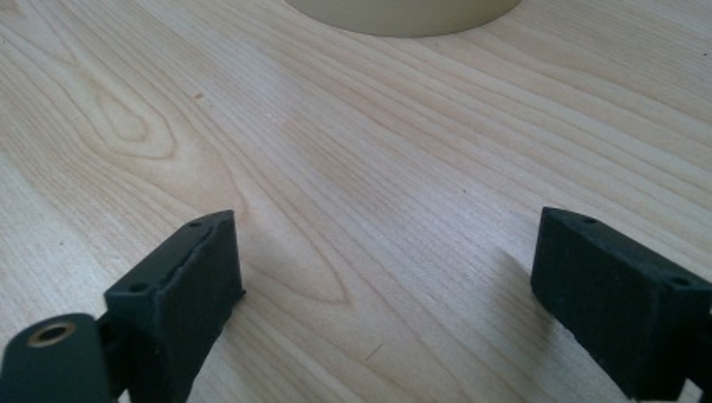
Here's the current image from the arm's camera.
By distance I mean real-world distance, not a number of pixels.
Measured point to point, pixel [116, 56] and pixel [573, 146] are 18 cm apart.
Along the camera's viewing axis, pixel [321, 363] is 9 cm out.
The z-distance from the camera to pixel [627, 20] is 16 cm.
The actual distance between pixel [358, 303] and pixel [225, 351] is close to 4 cm.
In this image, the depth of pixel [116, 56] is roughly 15 cm.
